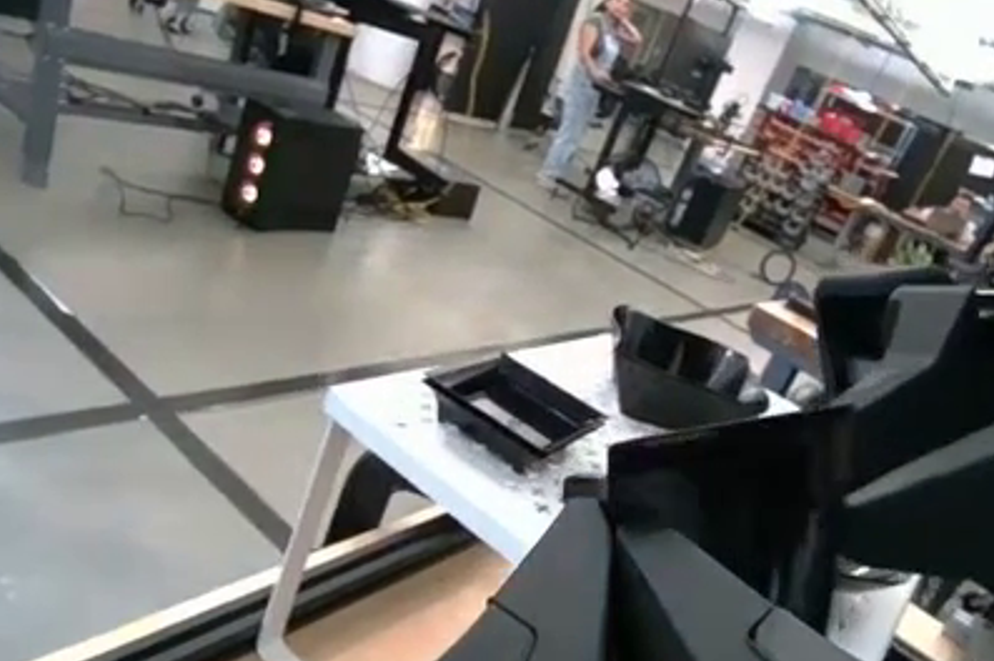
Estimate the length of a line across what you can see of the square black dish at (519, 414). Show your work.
Real size: about 5.9 cm
Opposite edges: (447, 371), (564, 444)
Size in pixels = sqrt((564 - 447)^2 + (444 - 371)^2) = 138 px
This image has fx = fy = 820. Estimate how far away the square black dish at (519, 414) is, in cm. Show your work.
Depth = focal length * real size / size in pixels = 820 * 5.9 / 138 = 35.1 cm
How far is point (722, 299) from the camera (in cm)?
473.9
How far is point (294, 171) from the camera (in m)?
3.259
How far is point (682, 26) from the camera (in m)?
4.684
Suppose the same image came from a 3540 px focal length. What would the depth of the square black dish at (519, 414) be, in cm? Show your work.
Depth = focal length * real size / size in pixels = 3540 * 5.9 / 138 = 151.3 cm
